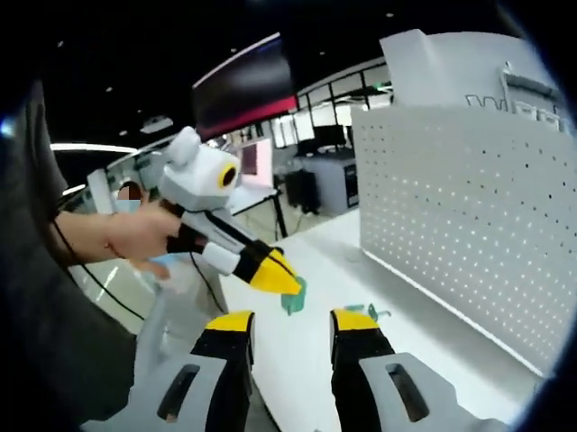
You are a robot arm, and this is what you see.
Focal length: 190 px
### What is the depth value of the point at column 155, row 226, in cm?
Looks like 15.4 cm.

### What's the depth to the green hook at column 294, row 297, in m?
Somewhere near 0.182 m.

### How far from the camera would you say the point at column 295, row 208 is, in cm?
It's about 293.0 cm away.

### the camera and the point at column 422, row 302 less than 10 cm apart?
No.

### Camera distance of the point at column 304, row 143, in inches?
It's about 108.8 in away.

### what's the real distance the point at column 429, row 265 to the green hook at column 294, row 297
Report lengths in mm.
Just about 305 mm.

